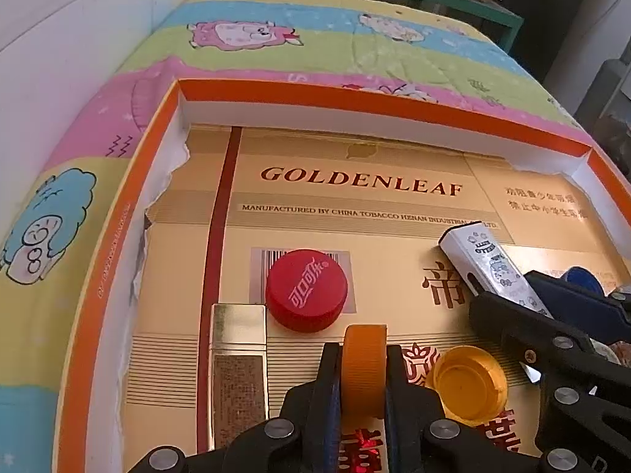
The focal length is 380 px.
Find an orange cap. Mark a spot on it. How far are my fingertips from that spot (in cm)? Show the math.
Where the fingertips would meet: pixel (363, 355), depth ≈ 13.1 cm
Orange cap: pixel (364, 367), depth ≈ 10.3 cm
Forward = object depth - fingertip depth = 10.3 - 13.1 = -2.8 cm
Right of the fingertips ≈ 0.0 cm
Down from the fingertips ≈ -0.4 cm
Distance = √(forward² + right² + down²) = √((-2.8)² + 0.0² + (-0.4)²) = 2.8 cm
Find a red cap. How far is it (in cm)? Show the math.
Location: (306, 289)
Opposite edges: (306, 249), (306, 333)
Size in pixels = 333 - 249 = 84 px
True size ≈ 3.1 cm
Distance = focal length · true size / size in pixels = 380 · 3.1 / 84 = 14.0 cm
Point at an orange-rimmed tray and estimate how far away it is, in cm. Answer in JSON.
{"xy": [85, 327], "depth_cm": 8.9}
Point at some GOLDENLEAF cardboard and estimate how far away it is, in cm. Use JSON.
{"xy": [361, 190], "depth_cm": 19.3}
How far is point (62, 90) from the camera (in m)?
0.171
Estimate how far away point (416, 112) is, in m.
0.219
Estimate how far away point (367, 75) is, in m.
0.301
